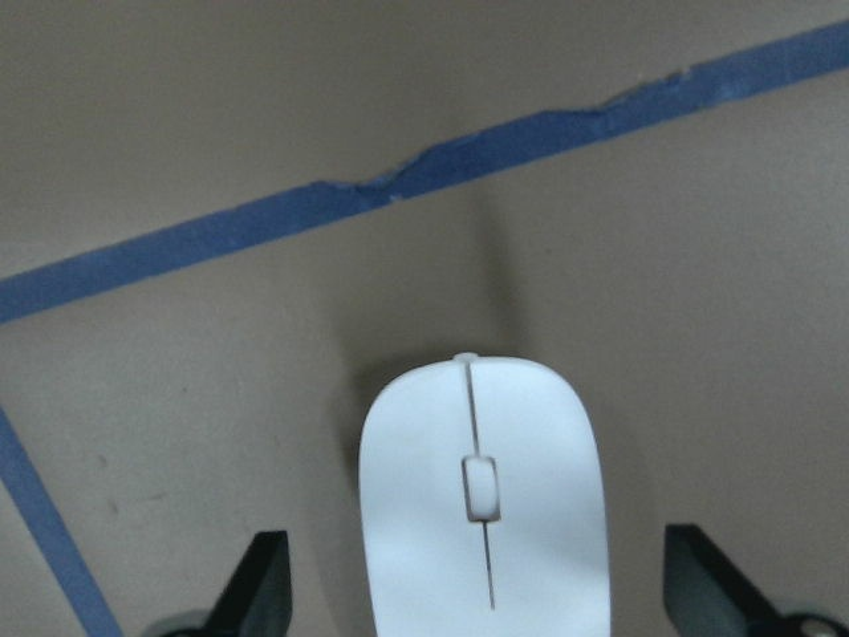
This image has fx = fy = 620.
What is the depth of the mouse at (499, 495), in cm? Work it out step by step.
True size ≈ 5.6 cm
Edge pixels: (360, 495), (602, 495)
Size in pixels = 602 − 360 = 242 px
Depth = focal length × true size ÷ size in pixels = 620 × 5.6 ÷ 242 = 14.3 cm
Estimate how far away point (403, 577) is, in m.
0.146
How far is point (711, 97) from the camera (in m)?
0.138
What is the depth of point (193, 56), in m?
0.135
